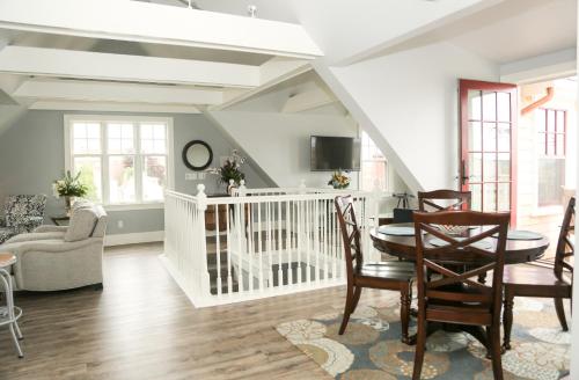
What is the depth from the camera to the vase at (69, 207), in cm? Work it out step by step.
Opposite edges: (69, 196), (69, 216)
Real span parallel to the image plane ≈ 31.8 cm
Apparent span = 216 − 196 = 20 px
Focal length ≈ 410 px
Distance from the camera = focal length × real span ÷ apparent span = 410 × 31.8 ÷ 20 = 651.9 cm
